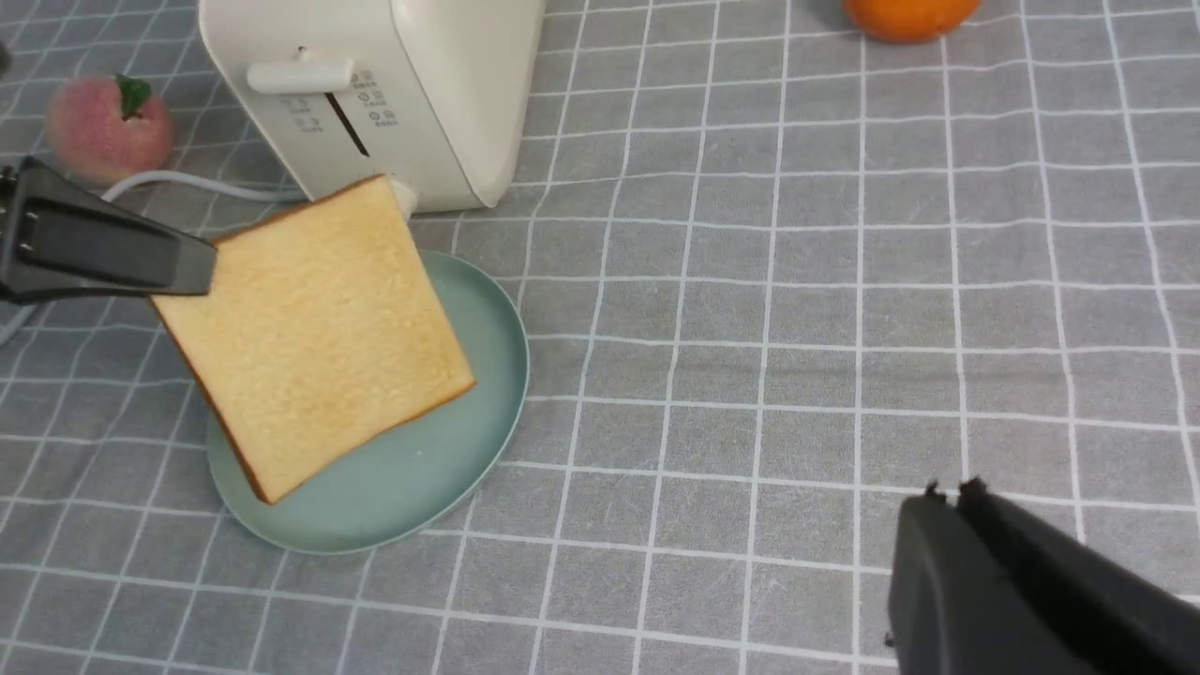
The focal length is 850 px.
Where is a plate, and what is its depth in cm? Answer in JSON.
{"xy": [394, 486], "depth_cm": 46.8}
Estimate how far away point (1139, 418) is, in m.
0.406
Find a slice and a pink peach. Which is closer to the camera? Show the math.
Slice: pixel (319, 340), depth: about 41.0 cm
Pink peach: pixel (110, 125), depth: about 58.8 cm
Depths: 41.0 < 58.8
Answer: slice
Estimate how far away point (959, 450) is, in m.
0.417
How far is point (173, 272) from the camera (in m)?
0.351
